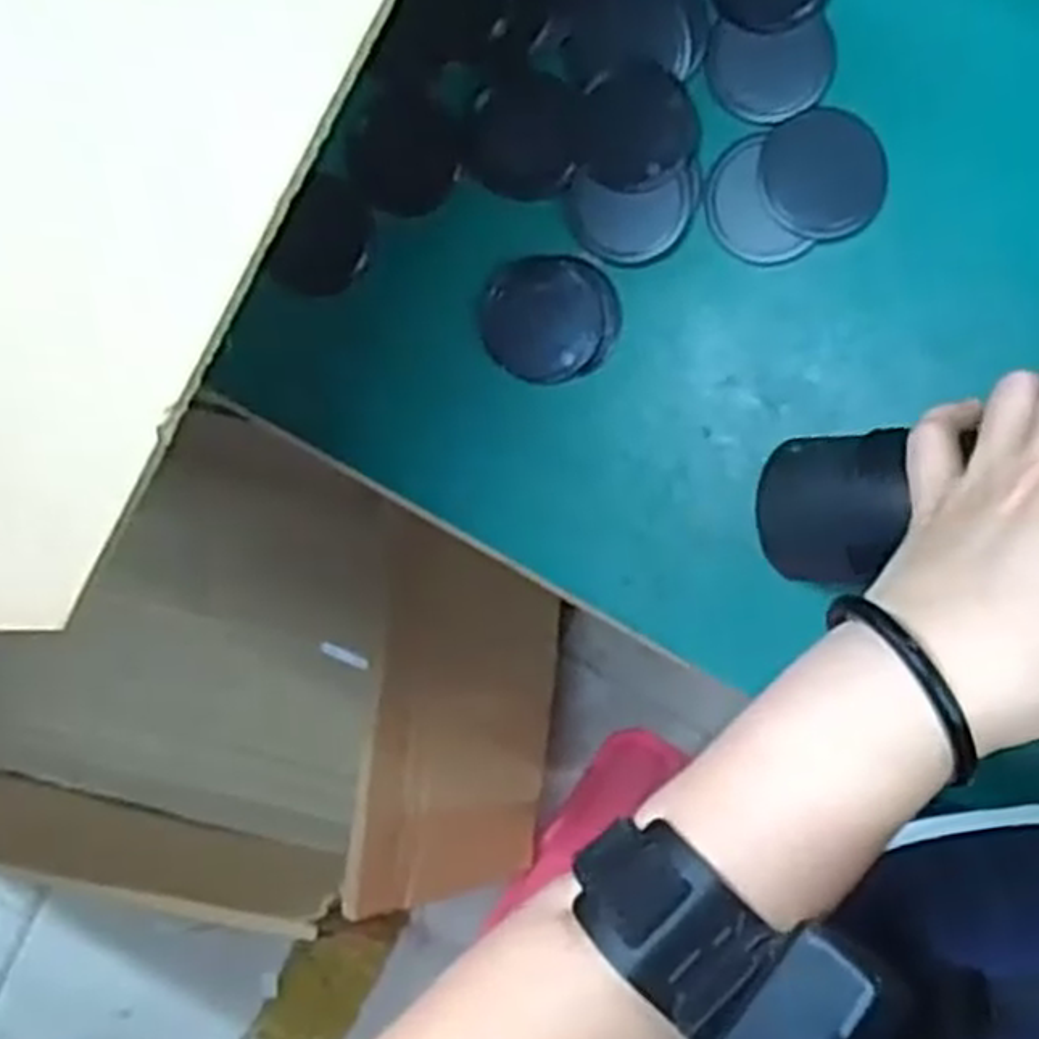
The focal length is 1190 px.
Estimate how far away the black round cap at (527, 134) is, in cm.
49.8
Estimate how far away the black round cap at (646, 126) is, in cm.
48.8
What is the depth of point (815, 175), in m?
0.479
